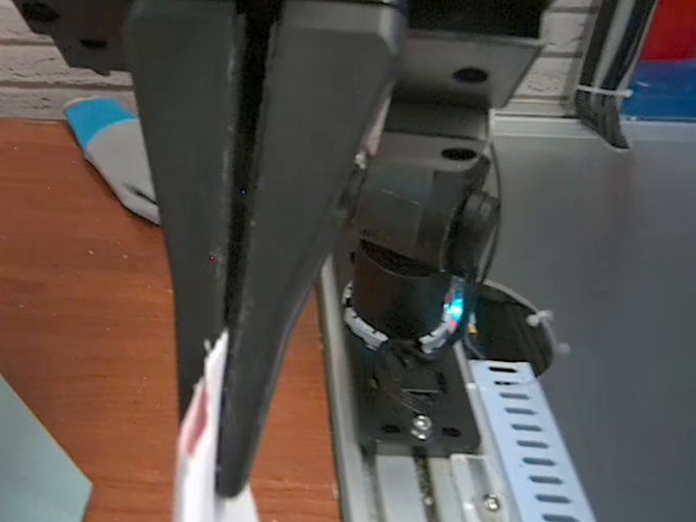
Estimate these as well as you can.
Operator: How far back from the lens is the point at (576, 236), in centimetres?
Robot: Roughly 63.2 centimetres
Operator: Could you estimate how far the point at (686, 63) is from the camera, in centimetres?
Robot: Roughly 81.0 centimetres
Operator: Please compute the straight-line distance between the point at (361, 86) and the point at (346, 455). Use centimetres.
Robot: Roughly 34.8 centimetres
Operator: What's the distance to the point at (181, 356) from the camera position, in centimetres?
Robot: Roughly 12.1 centimetres
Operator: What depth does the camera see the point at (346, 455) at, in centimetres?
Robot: Roughly 43.8 centimetres
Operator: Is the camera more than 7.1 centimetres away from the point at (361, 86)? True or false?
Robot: True
